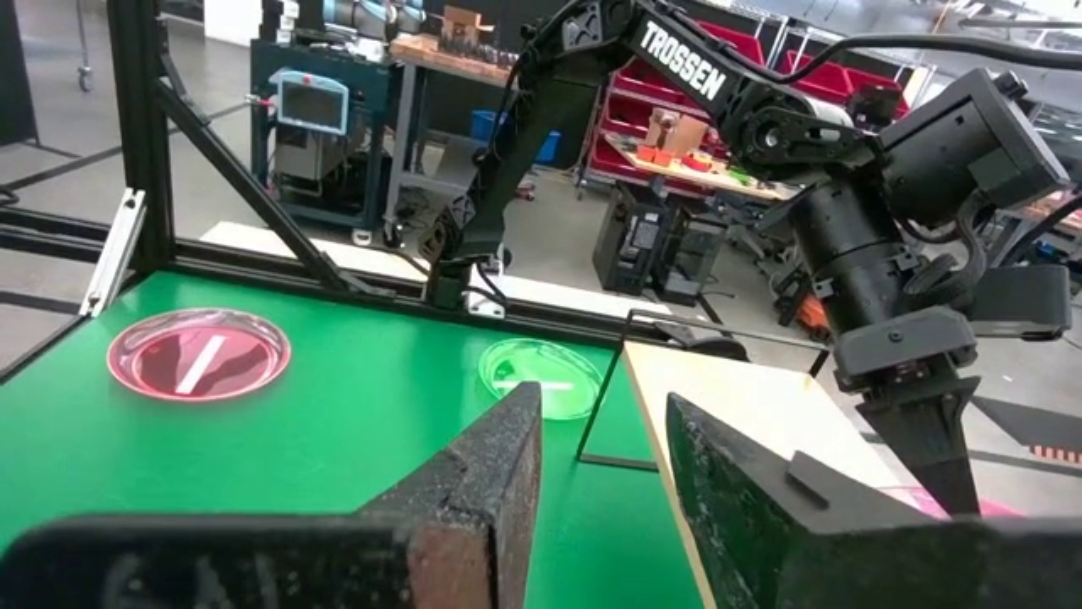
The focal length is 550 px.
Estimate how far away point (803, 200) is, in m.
0.359
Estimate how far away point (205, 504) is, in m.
0.409
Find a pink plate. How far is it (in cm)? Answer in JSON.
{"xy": [196, 354], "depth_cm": 54.4}
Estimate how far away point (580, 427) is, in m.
0.604
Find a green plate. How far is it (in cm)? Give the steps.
Pixel: (519, 361)
Opposite edges: (485, 352), (593, 399)
Span in pixels = √((593 - 485)² + (399 - 352)²) = 118 px
Real span ≈ 14.2 cm
Distance = focal length · real span / span in pixels = 550 · 14.2 / 118 = 66.2 cm
